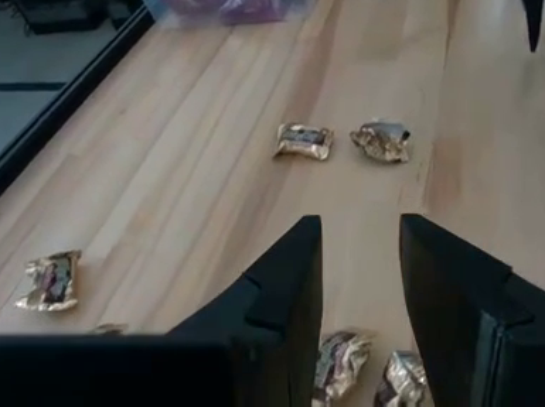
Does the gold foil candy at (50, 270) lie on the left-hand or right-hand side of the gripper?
left
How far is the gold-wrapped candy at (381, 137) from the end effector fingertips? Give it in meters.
0.249
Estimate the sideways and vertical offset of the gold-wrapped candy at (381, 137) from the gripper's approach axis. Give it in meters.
right 0.041, down 0.051
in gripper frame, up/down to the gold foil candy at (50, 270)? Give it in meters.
down 0.129
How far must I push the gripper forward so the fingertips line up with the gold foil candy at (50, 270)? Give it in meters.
0.176
